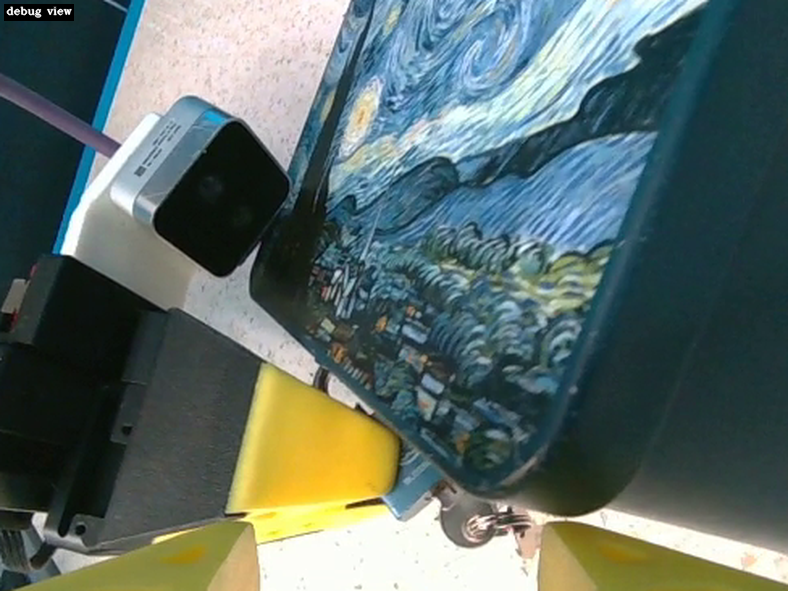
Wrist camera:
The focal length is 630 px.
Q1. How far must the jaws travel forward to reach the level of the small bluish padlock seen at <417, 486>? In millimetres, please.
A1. Roughly 47 mm.

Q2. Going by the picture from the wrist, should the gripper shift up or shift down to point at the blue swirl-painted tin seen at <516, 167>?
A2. Up.

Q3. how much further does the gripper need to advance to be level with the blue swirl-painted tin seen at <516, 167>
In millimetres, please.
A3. Roughly 28 mm.

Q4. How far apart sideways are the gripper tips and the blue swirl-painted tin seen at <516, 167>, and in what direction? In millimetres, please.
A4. 18 mm right.

